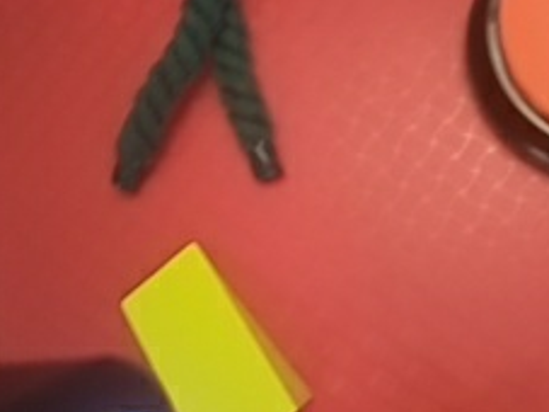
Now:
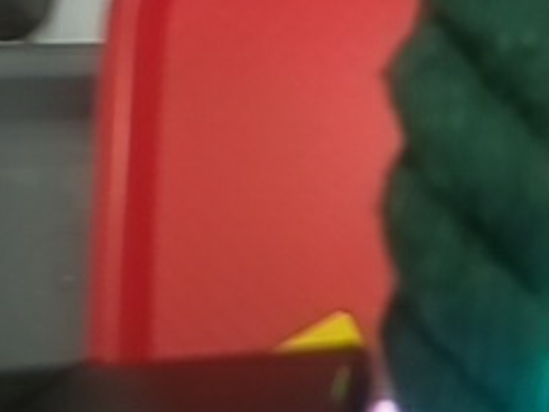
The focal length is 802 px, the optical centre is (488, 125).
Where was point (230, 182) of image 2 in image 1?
[52, 131]
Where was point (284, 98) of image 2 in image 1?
[96, 32]
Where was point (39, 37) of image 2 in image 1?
out of view
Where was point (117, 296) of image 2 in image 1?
out of view
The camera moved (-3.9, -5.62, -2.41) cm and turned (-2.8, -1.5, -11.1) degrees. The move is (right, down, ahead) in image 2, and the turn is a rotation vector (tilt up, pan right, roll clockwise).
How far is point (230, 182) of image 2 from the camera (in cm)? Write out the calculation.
Same point in image 1: (52, 131)
Lens distortion: too large to triangulate
Estimated depth ≈ 27.5 cm
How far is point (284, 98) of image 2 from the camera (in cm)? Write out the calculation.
Same point in image 1: (96, 32)
Lens distortion: too large to triangulate
Estimated depth ≈ 28.0 cm
